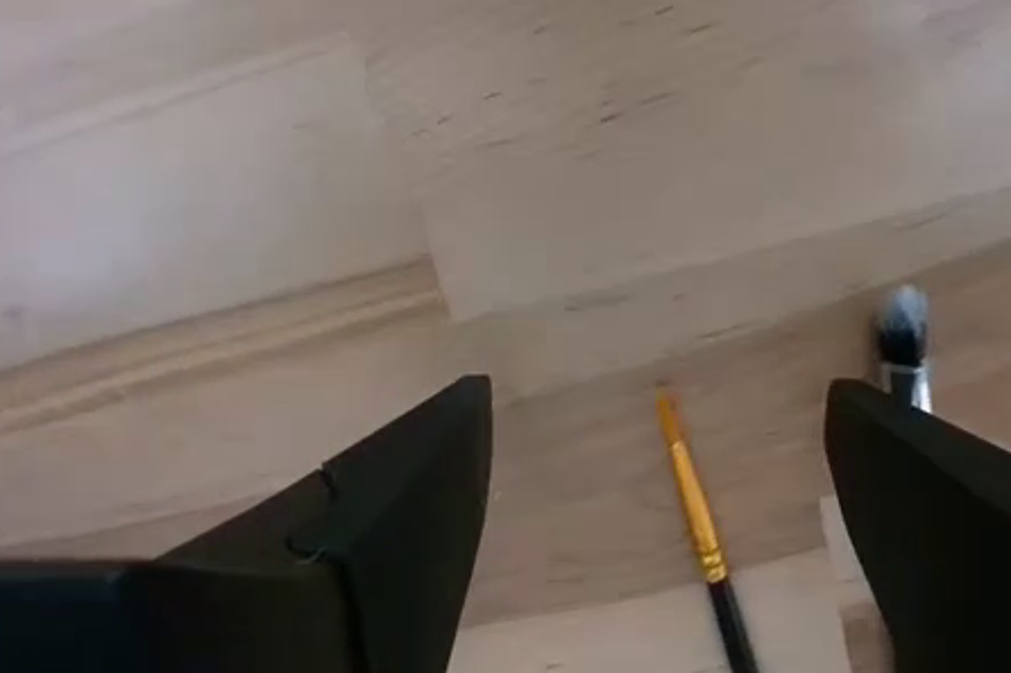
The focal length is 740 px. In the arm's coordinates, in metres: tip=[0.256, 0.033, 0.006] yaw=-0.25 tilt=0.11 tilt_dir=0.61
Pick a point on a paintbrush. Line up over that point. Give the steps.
Paintbrush: pixel (690, 490)
Where the gripper would land: (649, 402)
Error right in the picture ≈ 0.007 m
Error up in the picture ≈ -0.016 m
Picture right, in the arm's axes = (cos(yaw), sin(yaw)) = (cos(-0.25), sin(-0.25)) = (0.969, -0.247)
Picture up, in the arm's axes = (-sin(yaw), cos(yaw)) = (0.247, 0.969)
Move = error right × picture right + error up × picture up = 0.007 × (0.969, -0.247) + (-0.016) × (0.247, 0.969) = (0.003, -0.017) m
Target = tip + move = (0.256, 0.033) + (0.003, -0.017) = (0.259, 0.016) m
Length of the move = √(0.003² + (-0.017)²) = 0.017 m
Already lined up (within 0.02 m)? 0.017 < 0.02, so yes
